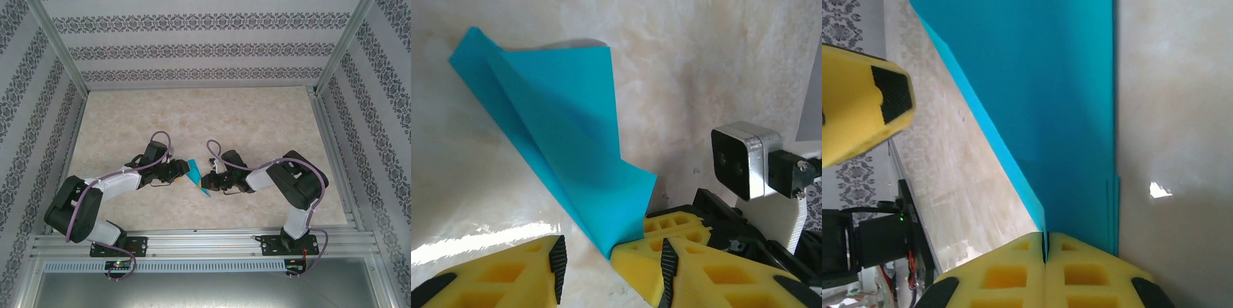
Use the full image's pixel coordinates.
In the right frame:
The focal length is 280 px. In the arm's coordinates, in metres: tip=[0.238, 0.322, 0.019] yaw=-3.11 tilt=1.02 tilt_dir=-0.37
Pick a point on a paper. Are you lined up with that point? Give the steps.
Paper: at (1052, 92)
Where the gripper would land if lowered straight down: (1068, 240)
Offset right in the picture ≈ 0.008 m, after correcting for the viewing angle (in raw pixels, the point is left of the landing spot)
Offset up in the picture ≈ 0.052 m
Picture right, in the arm's axes = (cos(yaw), sin(yaw)) = (cos(-3.11), sin(-3.11)) = (-1.000, -0.032)
Picture up, in the arm's axes = (-sin(yaw), cos(yaw)) = (0.032, -1.000)
Move = offset right × picture right + offset up × picture up = 0.008 × (-1.000, -0.032) + 0.052 × (0.032, -1.000) = (-0.006, -0.052) m
Goal = tip + move = (0.238, 0.322) + (-0.006, -0.052) = (0.232, 0.270) m
Distance to move = √((-0.006)² + (-0.052)²) = 0.052 m
Lined up (within 0.02 m)? 0.052 ≥ 0.02, so no
